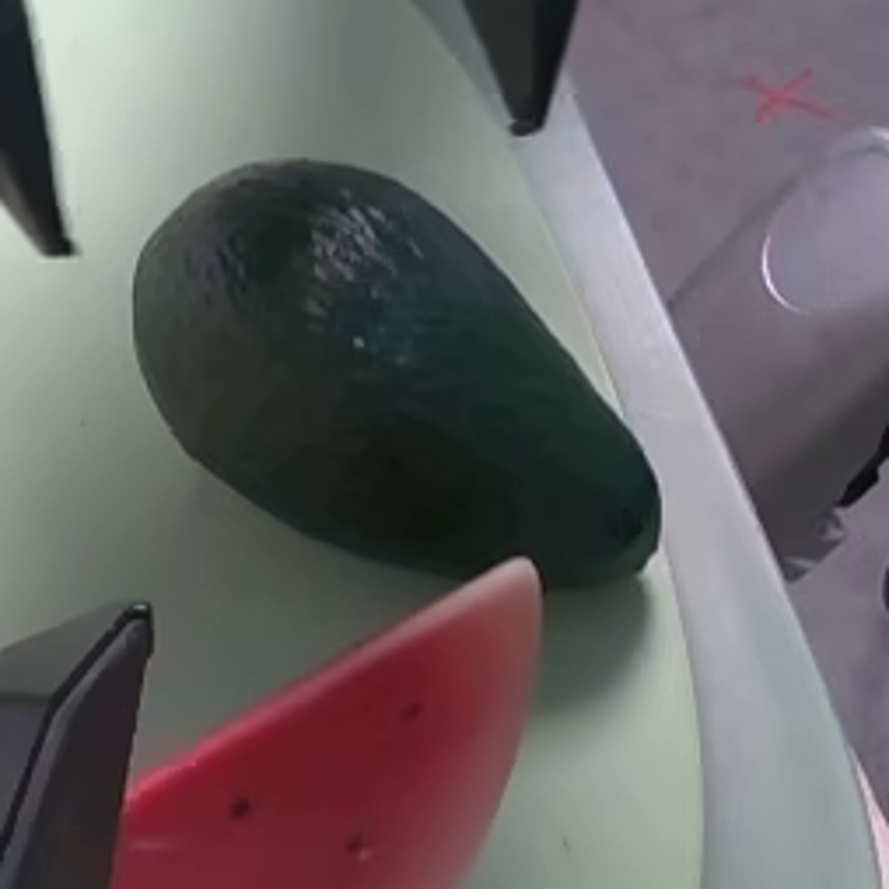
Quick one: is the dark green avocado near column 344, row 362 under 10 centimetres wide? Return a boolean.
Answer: true
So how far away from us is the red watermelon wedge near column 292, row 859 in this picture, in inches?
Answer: The red watermelon wedge near column 292, row 859 sits about 6.4 inches away.
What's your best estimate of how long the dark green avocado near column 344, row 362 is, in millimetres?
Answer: Probably 92 millimetres.
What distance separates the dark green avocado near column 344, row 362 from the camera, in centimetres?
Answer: Roughly 21.8 centimetres.
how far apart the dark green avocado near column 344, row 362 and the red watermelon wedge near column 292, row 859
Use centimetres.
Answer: approx 8.8 centimetres
